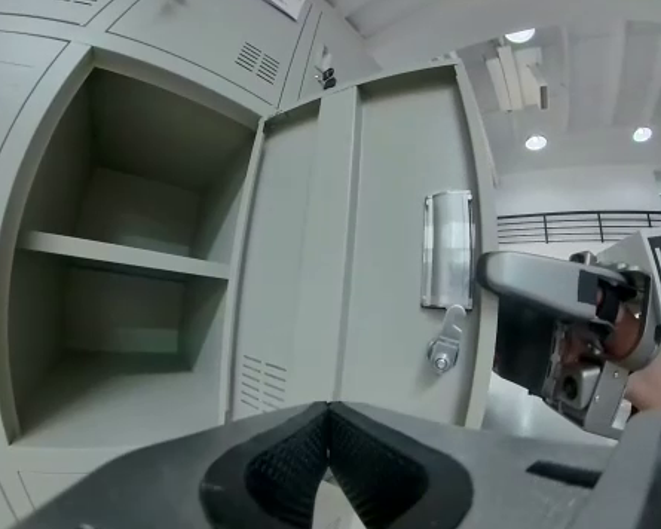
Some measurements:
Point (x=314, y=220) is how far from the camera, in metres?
0.224 metres

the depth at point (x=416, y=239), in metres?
0.182 metres

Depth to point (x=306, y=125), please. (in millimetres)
267 millimetres

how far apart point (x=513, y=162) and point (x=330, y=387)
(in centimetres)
718.5 centimetres

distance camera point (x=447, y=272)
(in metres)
0.165 metres

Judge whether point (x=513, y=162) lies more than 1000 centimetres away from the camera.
No

